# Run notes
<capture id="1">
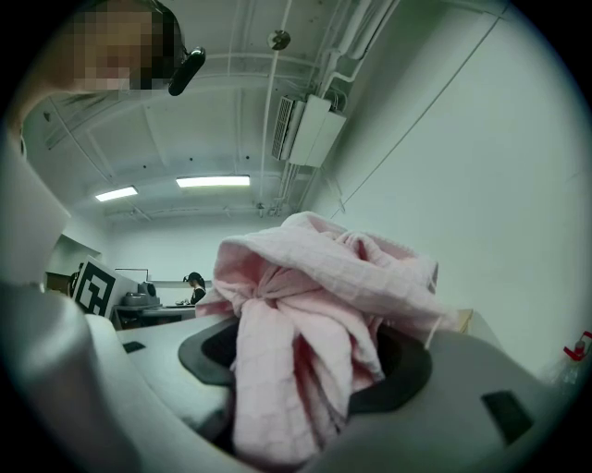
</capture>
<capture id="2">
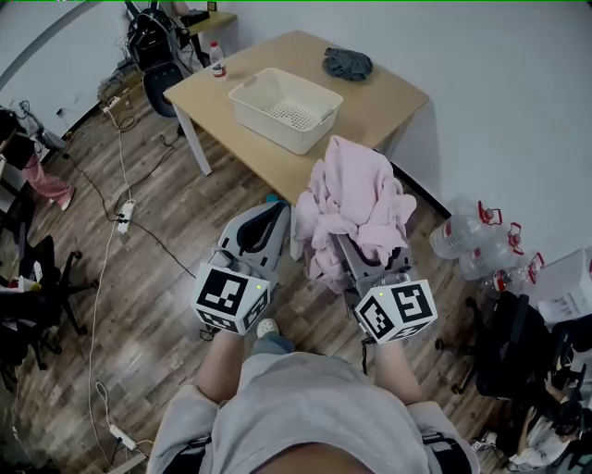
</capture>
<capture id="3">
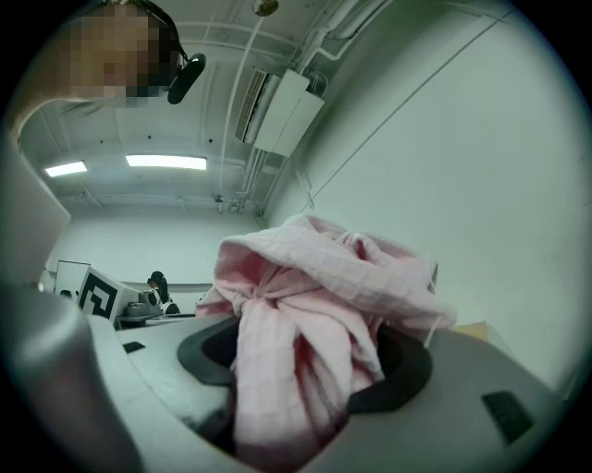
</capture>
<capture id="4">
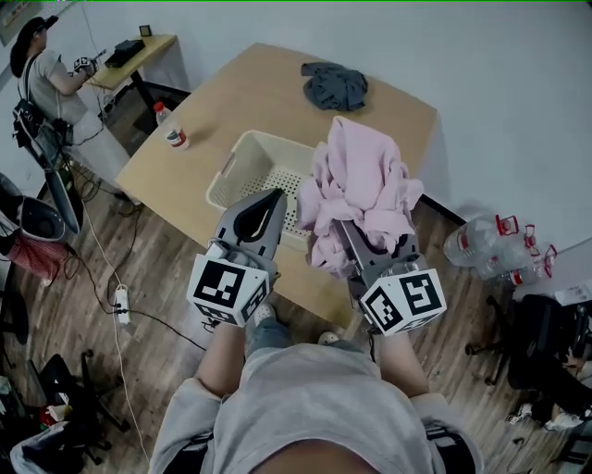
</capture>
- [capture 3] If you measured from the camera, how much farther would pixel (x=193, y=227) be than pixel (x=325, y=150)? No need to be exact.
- 4 ft
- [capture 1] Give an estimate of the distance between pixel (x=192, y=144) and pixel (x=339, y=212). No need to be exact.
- 9 ft
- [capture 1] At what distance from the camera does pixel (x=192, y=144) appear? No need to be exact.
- 6 ft
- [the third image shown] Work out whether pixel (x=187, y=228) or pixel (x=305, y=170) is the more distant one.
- pixel (x=187, y=228)
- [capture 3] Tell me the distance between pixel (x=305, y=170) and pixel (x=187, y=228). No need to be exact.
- 9 ft
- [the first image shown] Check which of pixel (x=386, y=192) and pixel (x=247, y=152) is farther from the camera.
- pixel (x=247, y=152)
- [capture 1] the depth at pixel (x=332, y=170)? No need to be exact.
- 7 ft
